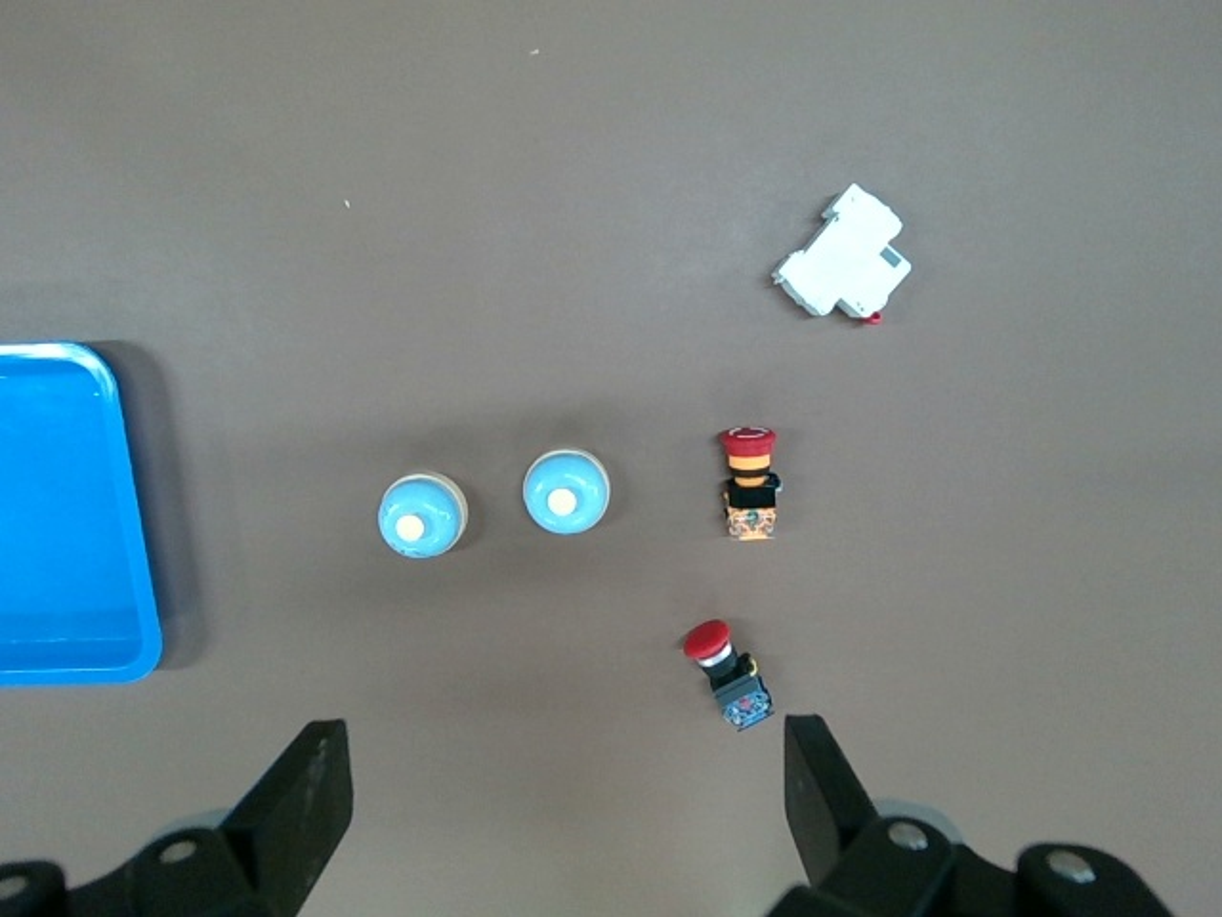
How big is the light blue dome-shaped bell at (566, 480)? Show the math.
Physical size ≈ 5.9 cm
Opposite edges: (566, 449), (566, 533)
Apparent size = 533 - 449 = 84 px
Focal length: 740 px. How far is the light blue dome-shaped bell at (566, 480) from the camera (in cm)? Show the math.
Depth = focal length · physical size / apparent size = 740 · 5.9 / 84 = 52.0 cm
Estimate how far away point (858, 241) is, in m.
0.48
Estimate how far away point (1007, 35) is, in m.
0.48
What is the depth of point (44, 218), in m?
0.54
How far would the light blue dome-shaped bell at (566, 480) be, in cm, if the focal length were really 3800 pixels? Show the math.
Depth = focal length · physical size / apparent size = 3800 · 5.9 / 84 = 266.9 cm
